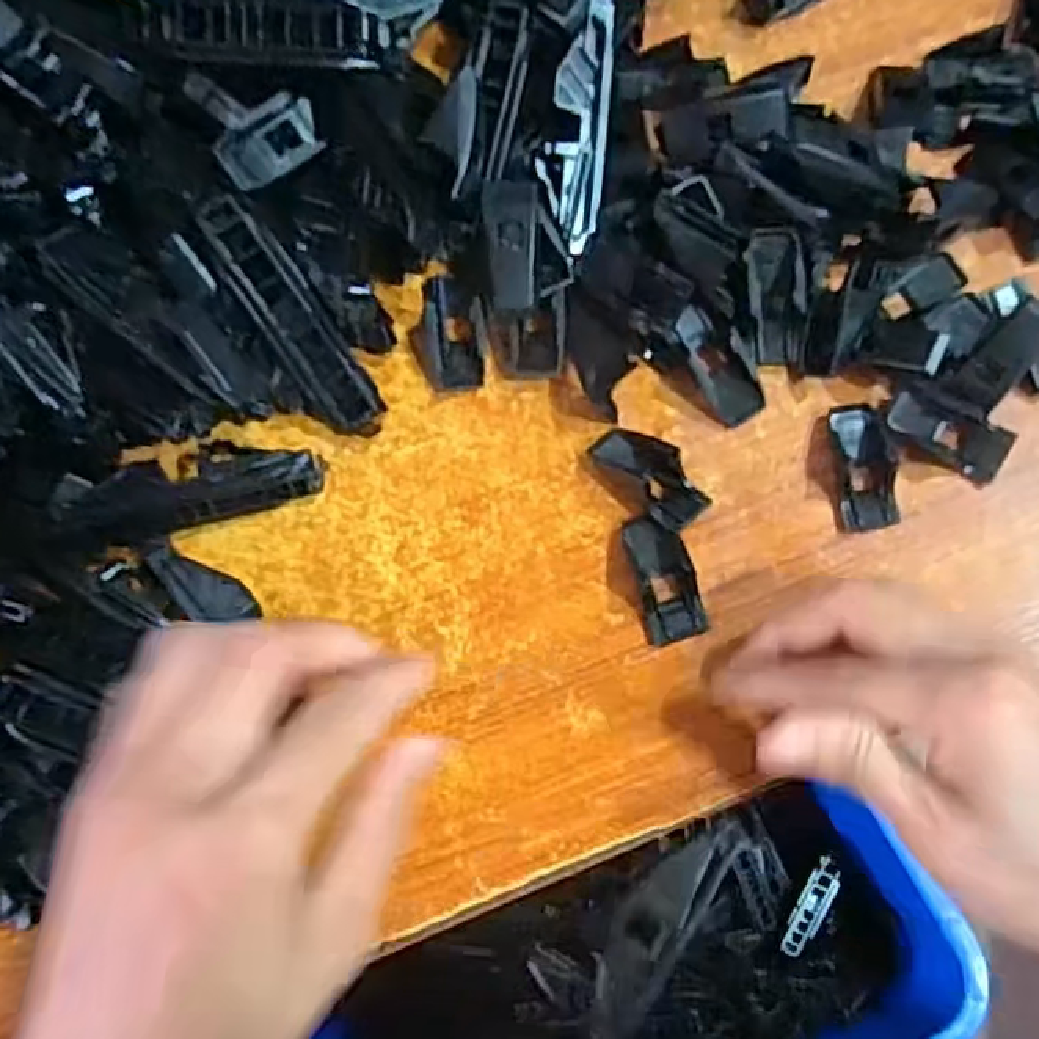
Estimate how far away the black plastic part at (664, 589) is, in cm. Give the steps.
Edges: (642, 515), (680, 642)
Actual size ≈ 4.3 cm
Apparent size = √((680 - 642)² + (642 - 515)²) = 133 px
Focal length ≈ 960 px
Depth = focal length × actual size / apparent size = 960 × 4.3 / 133 = 31.0 cm
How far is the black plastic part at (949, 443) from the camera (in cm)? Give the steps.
Edges: (883, 408), (1004, 464)
Actual size ≈ 4.4 cm
Apparent size = √((1004 - 883)² + (464 - 408)²) = 133 px
Depth = focal length × actual size / apparent size = 960 × 4.4 / 133 = 31.8 cm
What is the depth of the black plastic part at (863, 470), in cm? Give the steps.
Edges: (858, 405), (871, 532)
Actual size ≈ 4.2 cm
Apparent size = √((871 - 858)² + (532 - 405)²) = 128 px
Depth = focal length × actual size / apparent size = 960 × 4.2 / 128 = 31.5 cm
